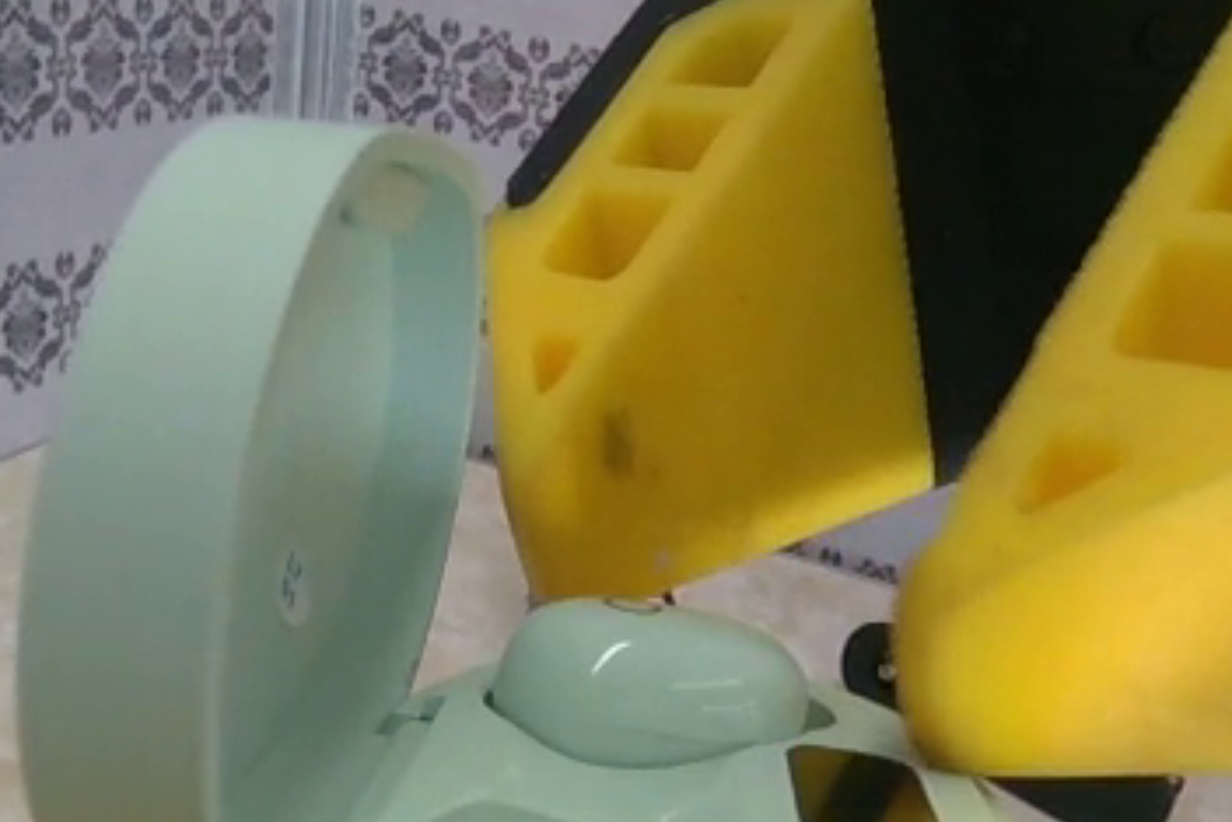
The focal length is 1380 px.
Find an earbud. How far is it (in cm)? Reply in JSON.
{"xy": [624, 683], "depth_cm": 8.6}
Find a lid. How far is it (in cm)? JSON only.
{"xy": [148, 592], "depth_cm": 5.6}
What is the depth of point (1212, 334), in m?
0.089
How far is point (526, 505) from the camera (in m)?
0.107
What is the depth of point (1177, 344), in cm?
9.0
